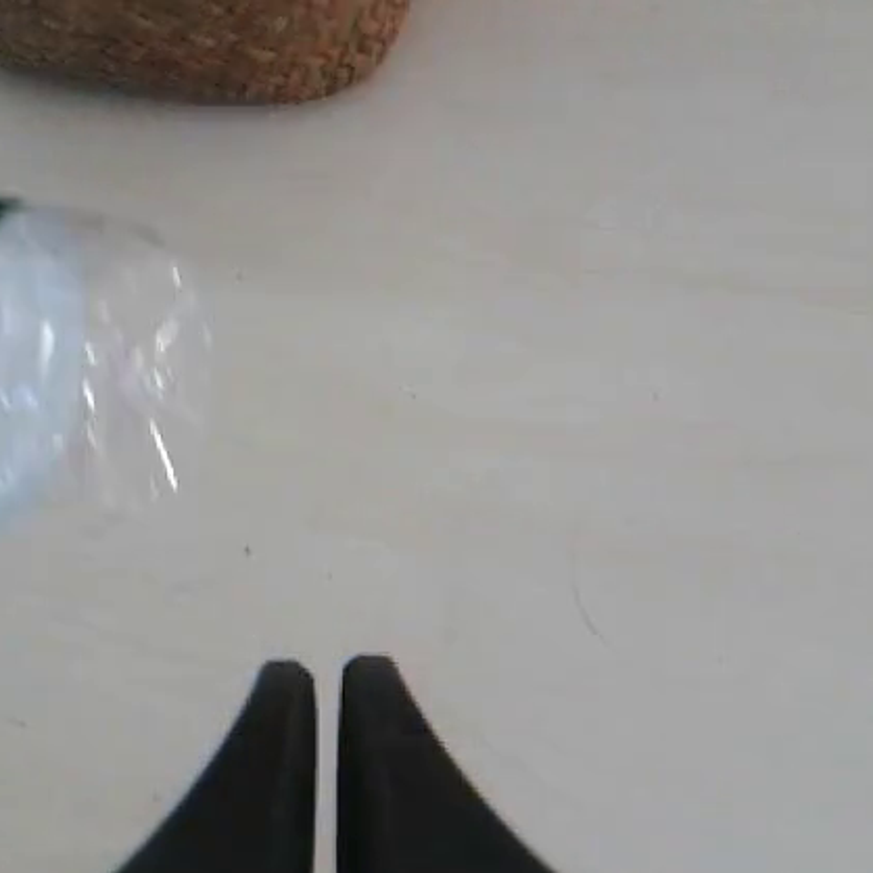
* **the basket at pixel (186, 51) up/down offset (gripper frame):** 7.9 cm up.
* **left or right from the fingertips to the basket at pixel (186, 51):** Left.
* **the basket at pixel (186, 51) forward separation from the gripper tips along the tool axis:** 25.2 cm.
